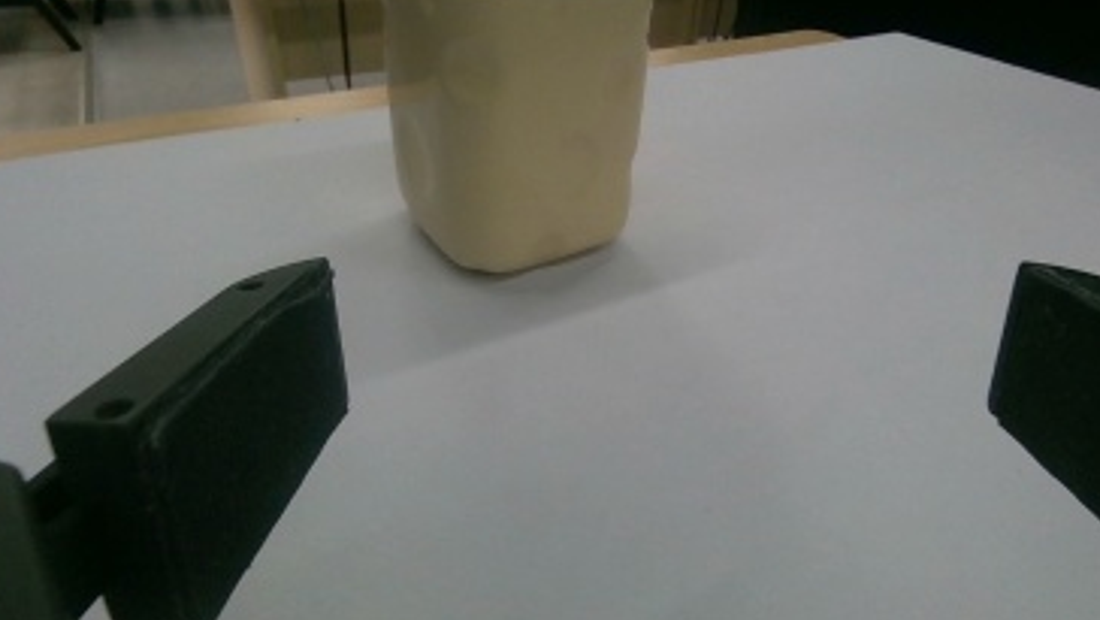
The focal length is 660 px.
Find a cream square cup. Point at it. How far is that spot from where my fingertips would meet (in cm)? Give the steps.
Where the fingertips would meet: at (656, 287), depth ≈ 11.2 cm
Cream square cup: at (515, 16), depth ≈ 20.4 cm
Ahead = object depth − fingertip depth = 20.4 − 11.2 = 9.2 cm
Right of the fingertips ≈ -3.6 cm
Down from the fingertips ≈ -8.3 cm
Total distance = √(ahead² + right² + down²) = √(9.2² + (-3.6)² + (-8.3)²) = 12.9 cm
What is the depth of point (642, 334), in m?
0.244
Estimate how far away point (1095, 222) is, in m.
0.346
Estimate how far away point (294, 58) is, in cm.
147.6
